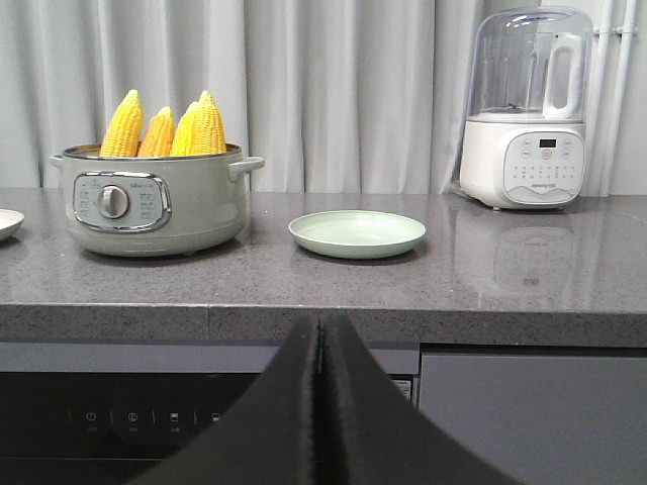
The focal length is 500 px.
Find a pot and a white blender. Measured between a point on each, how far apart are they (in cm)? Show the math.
Pot: pixel (156, 206), depth ≈ 60.4 cm
White blender: pixel (522, 162), depth ≈ 89.7 cm
Gap across the image ≈ 56.1 cm
Depth gap = 89.7 - 60.4 = 29.3 cm
Total distance = √(gap across the image² + depth gap²) = √(56.1² + 29.3²) = 63.3 cm
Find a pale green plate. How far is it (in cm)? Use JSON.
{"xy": [354, 234], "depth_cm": 75.6}
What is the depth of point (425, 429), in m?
0.07
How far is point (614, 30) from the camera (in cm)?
103.3
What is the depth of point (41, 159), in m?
1.15
